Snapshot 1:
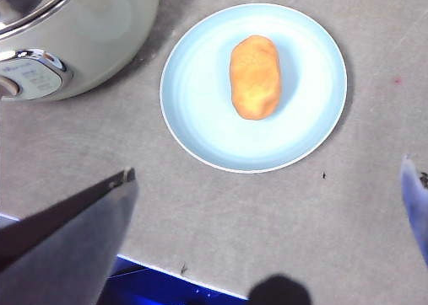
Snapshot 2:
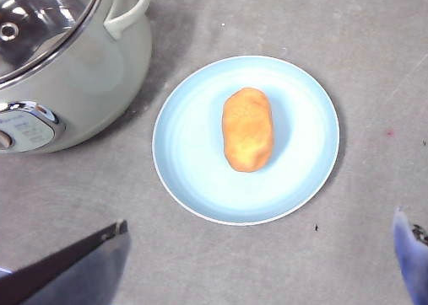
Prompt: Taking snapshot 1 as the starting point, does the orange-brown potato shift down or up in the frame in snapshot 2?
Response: down

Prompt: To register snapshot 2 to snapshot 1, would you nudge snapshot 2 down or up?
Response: up

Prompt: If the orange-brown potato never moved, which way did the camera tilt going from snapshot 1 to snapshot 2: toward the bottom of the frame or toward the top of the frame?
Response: toward the top of the frame

